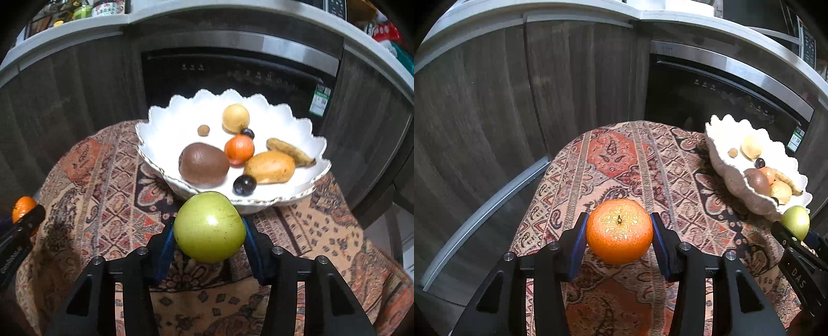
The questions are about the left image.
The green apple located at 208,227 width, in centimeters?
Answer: 4.2
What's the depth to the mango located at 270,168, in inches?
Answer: 7.7
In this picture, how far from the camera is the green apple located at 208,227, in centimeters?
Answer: 8.6
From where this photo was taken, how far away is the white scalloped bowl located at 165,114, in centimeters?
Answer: 26.0
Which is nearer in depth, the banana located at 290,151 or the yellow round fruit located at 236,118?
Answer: banana
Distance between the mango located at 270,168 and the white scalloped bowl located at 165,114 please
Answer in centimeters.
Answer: 19.6
